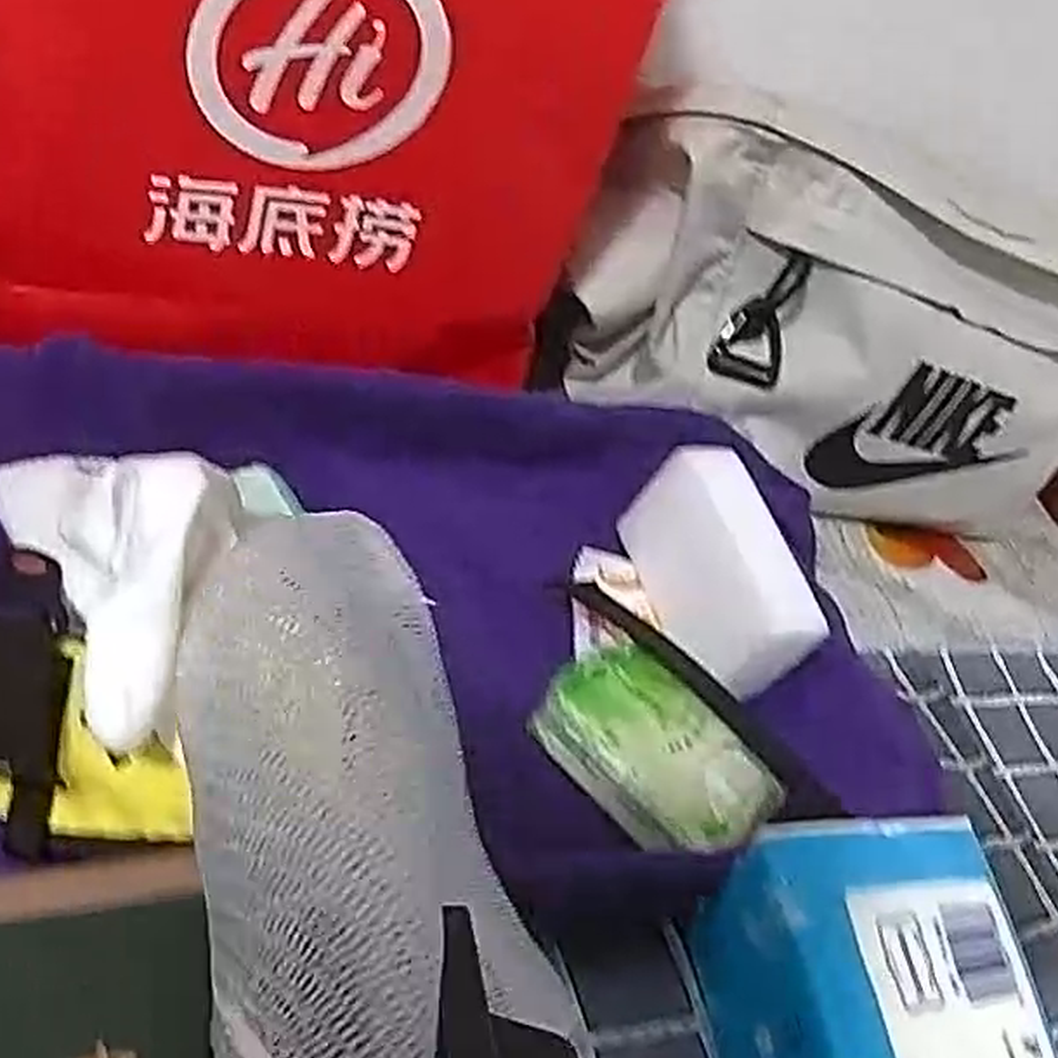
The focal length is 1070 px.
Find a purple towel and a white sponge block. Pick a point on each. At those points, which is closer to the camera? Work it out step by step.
Purple towel: pixel (503, 507), depth ≈ 41.6 cm
White sponge block: pixel (720, 576), depth ≈ 36.0 cm
Comparison: 36.0 < 41.6
Closer: white sponge block
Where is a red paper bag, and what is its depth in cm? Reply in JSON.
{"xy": [313, 39], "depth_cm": 30.1}
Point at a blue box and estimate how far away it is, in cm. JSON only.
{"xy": [902, 1027], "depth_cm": 24.1}
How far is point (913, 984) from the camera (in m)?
0.251
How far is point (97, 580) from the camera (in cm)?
31.0
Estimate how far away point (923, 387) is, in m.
0.436
